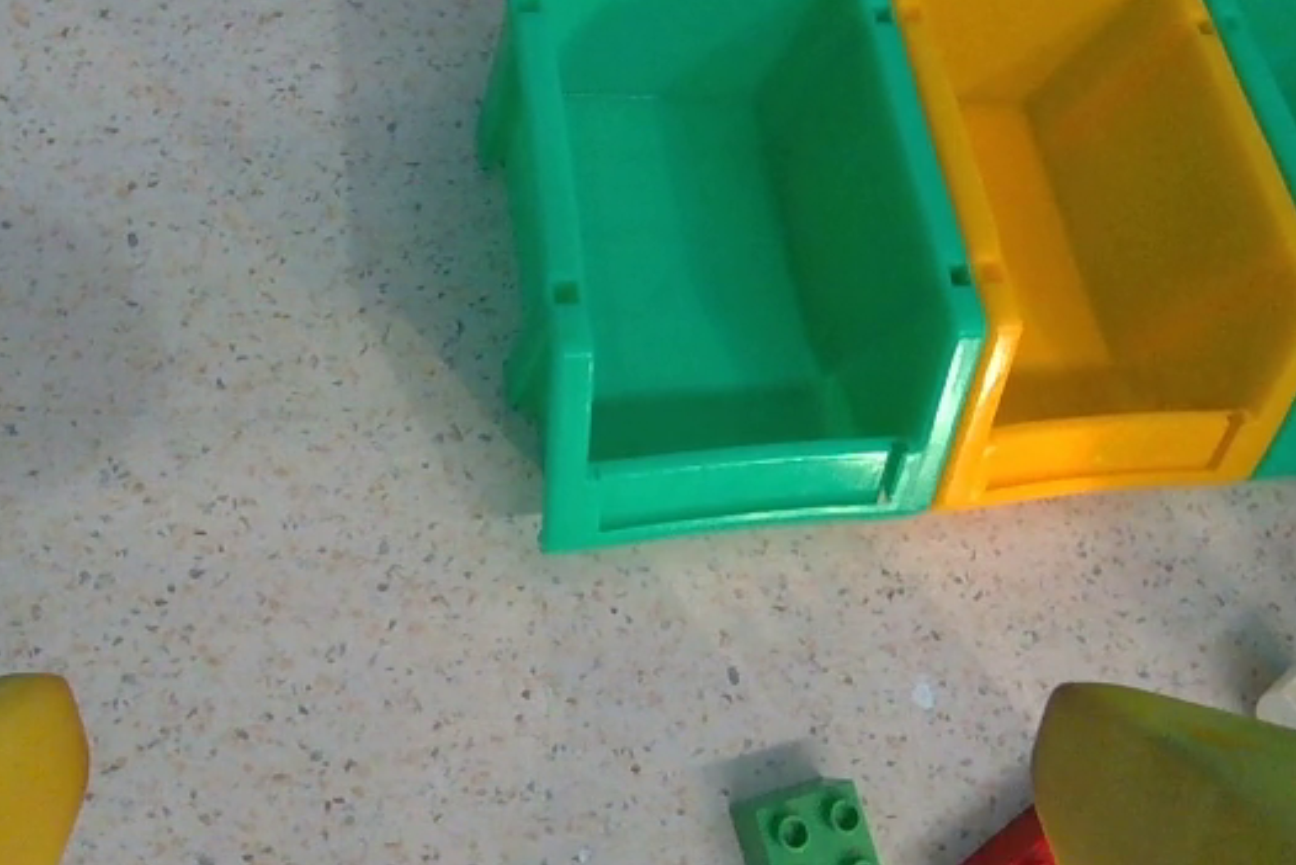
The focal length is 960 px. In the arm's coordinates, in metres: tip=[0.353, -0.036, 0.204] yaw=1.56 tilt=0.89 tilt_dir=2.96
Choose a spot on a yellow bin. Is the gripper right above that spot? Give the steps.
Yellow bin: at (1146, 269)
Going straight down, the gripper lands at: (413, 762)
Gap right in the image: about 0.250 m
Gap up in the image: about 0.168 m
Image right, in the arm's axes = (cos(yaw), sin(yaw)) = (cos(1.56), sin(1.56)) = (0.011, 1.000)
Image up, in the arm's axes = (-sin(yaw), cos(yaw)) = (-1.000, 0.011)
Move = gap right * image right + gap up * image up = 0.250 * (0.011, 1.000) + 0.168 * (-1.000, 0.011) = (-0.165, 0.252) m
New position = tip + move = (0.353, -0.036) + (-0.165, 0.252) = (0.188, 0.216) m
Distance to move = sqrt((-0.165)^2 + 0.252^2) = 0.301 m
Lined up (within 0.02 m)? 0.301 >= 0.02, so no
